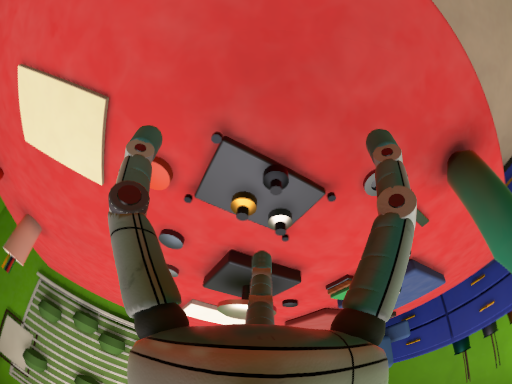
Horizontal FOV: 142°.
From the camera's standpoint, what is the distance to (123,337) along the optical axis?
1.51 m

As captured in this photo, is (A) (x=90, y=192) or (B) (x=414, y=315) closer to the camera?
(A) (x=90, y=192)

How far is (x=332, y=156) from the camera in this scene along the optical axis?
20.6 cm

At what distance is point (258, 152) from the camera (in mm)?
206

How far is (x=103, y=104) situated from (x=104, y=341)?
92.42 inches

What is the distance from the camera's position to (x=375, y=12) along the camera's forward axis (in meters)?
0.10

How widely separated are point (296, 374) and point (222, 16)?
198 mm

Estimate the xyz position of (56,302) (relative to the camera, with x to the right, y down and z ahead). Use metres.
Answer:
(-2.180, 1.208, 1.262)

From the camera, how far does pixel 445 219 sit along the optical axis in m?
0.27

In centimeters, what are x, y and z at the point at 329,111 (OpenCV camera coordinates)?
(6.8, -7.5, 17.4)

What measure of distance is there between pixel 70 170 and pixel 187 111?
24.3 cm

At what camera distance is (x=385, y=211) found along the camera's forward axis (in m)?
0.06

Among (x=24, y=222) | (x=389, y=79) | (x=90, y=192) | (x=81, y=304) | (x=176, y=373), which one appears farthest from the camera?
(x=81, y=304)

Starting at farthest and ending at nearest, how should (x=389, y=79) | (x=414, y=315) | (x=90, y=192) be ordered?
(x=414, y=315), (x=90, y=192), (x=389, y=79)

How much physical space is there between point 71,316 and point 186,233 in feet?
8.12

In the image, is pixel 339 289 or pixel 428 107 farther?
pixel 339 289

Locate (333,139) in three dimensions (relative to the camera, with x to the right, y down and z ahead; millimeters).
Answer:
(78, -53, 193)

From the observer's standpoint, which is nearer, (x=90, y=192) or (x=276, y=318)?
(x=90, y=192)

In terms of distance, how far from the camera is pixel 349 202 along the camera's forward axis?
9.82 inches

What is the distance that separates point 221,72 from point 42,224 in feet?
2.28

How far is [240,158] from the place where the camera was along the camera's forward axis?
20.1 centimetres

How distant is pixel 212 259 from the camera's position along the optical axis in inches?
14.39

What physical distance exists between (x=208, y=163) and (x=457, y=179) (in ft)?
0.98
